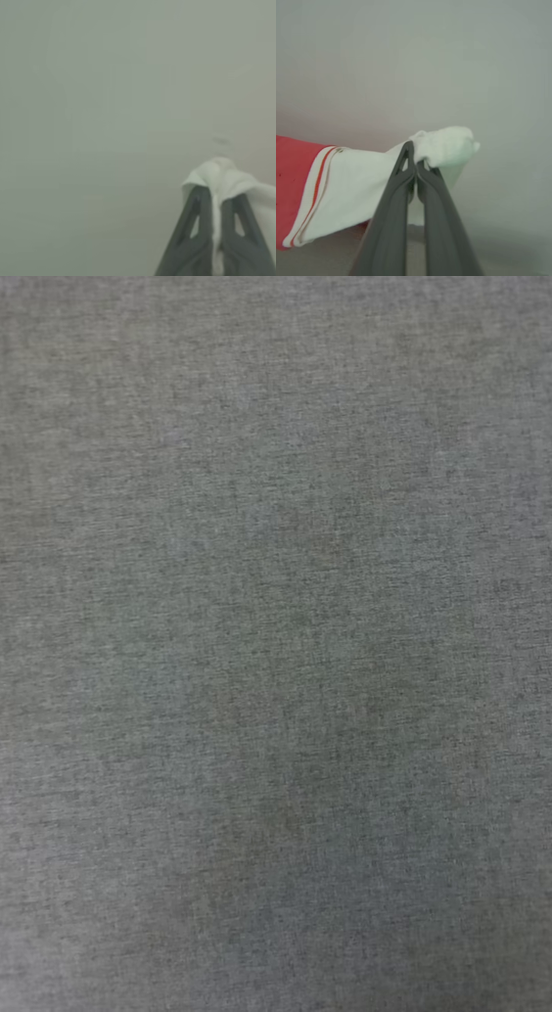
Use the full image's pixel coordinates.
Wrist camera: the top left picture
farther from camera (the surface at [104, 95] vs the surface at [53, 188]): surface at [53, 188]
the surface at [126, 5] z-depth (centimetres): 21.6
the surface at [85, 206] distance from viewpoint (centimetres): 29.0
